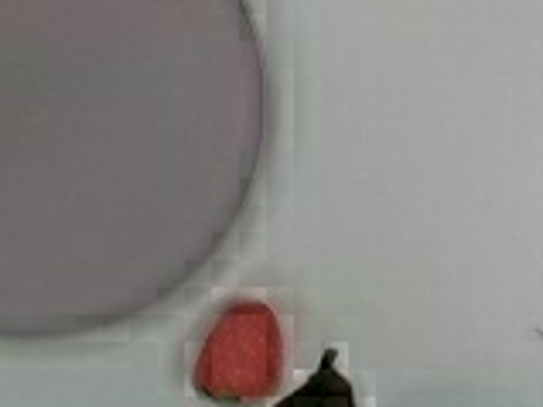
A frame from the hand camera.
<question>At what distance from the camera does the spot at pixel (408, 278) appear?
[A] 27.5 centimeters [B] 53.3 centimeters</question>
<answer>[B]</answer>
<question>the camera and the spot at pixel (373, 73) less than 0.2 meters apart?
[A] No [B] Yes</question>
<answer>[A]</answer>
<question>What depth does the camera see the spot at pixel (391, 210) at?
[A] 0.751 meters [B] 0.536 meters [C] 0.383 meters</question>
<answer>[B]</answer>
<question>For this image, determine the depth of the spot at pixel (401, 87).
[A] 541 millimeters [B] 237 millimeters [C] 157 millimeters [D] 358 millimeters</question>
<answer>[A]</answer>
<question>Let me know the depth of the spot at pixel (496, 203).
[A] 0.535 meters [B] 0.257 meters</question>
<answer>[A]</answer>
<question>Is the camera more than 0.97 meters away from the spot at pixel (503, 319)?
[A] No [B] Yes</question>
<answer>[A]</answer>
